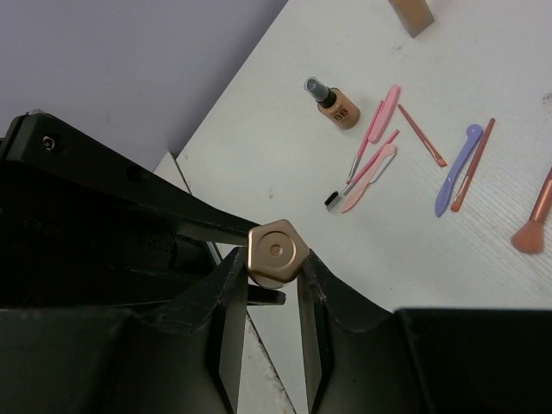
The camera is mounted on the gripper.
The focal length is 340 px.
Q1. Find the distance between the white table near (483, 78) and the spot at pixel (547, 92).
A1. 6.3 centimetres

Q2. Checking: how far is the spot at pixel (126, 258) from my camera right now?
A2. 17.1 centimetres

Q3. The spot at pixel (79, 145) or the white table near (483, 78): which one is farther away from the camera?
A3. The white table near (483, 78)

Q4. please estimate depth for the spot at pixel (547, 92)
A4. 32.7 centimetres

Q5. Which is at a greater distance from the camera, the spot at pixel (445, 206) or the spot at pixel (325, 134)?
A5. The spot at pixel (325, 134)

